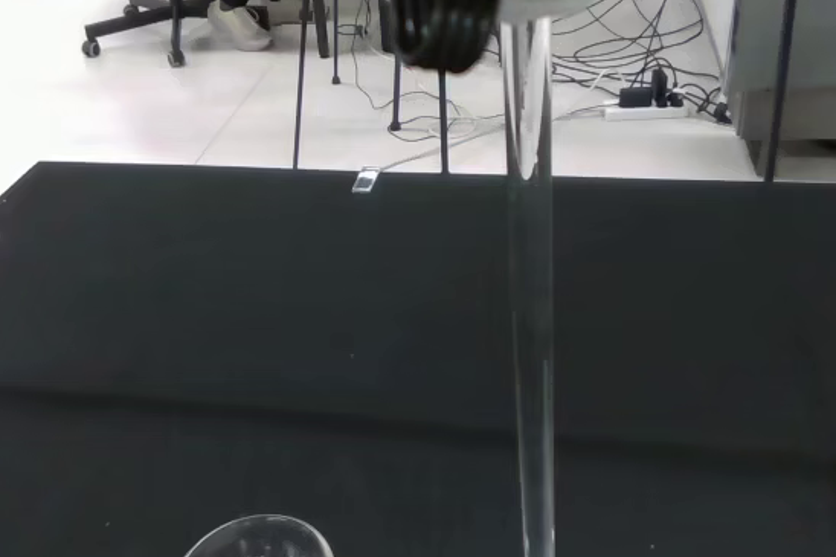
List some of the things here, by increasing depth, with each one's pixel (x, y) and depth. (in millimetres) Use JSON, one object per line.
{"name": "metal clip", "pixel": [366, 179], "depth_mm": 868}
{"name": "white power strip", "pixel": [681, 112], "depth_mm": 2605}
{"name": "white object", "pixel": [244, 31], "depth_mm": 3155}

